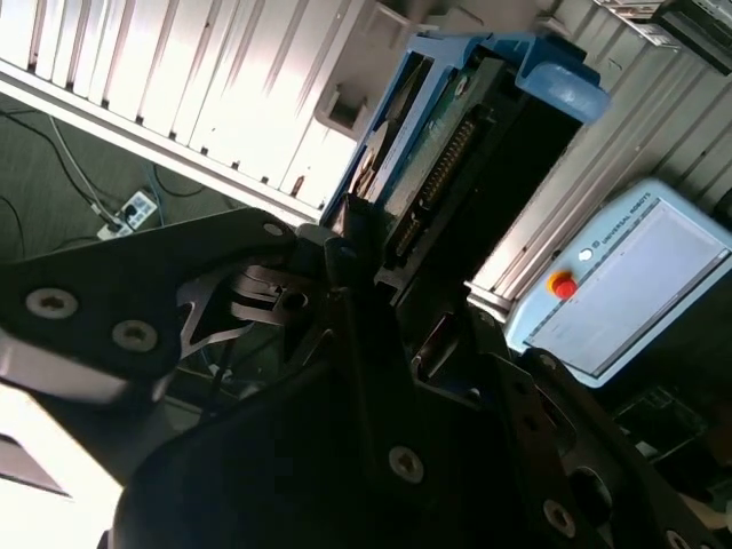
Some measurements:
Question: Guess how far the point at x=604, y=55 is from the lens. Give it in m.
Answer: 0.512 meters

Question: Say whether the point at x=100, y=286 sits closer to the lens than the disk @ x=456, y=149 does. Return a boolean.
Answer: true

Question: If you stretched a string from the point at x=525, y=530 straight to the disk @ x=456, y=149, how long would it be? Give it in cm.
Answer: 8.0 centimeters

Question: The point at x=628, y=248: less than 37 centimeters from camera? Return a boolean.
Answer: false

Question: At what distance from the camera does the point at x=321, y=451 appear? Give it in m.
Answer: 0.069 meters

